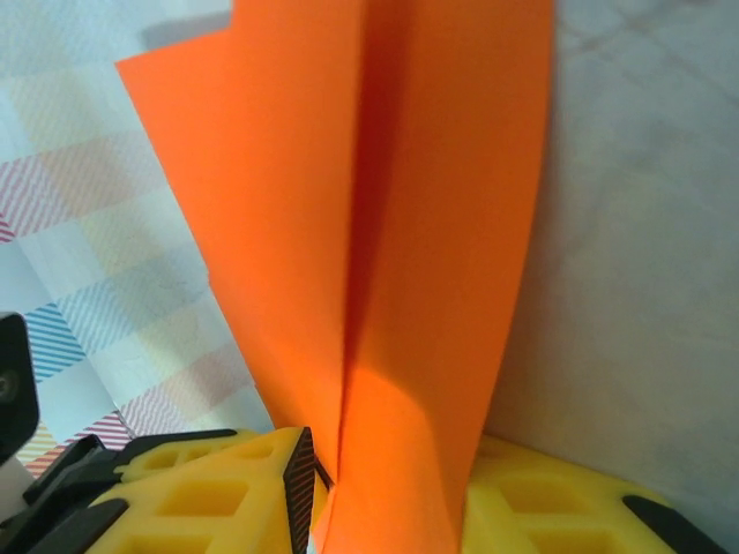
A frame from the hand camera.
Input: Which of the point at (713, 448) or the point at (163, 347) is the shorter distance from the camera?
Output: The closer one is the point at (713, 448).
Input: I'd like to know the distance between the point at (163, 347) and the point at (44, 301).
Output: ~0.434 meters
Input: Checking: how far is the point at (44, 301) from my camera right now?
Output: About 0.561 meters.
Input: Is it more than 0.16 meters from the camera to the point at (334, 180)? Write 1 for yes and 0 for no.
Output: 0
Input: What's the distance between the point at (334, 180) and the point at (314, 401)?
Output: 0.058 meters or so.
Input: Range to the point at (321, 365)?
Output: Close to 0.098 meters.
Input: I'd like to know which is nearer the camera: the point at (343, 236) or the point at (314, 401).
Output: The point at (343, 236) is closest.
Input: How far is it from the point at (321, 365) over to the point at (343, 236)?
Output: They're about 0.035 meters apart.
